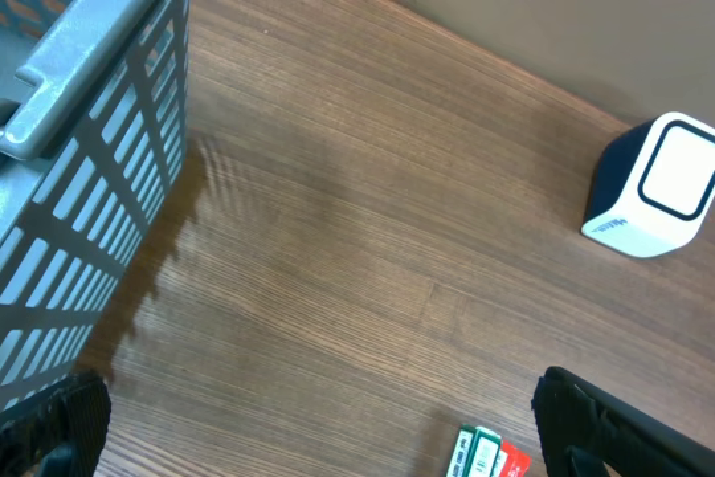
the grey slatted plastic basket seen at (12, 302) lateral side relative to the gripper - left
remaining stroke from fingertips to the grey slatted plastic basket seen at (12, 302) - 2.5 inches
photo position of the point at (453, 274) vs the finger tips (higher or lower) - higher
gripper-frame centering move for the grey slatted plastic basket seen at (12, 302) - 4.6 inches left; 0.8 inches down
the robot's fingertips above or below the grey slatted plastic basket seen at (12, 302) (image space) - below
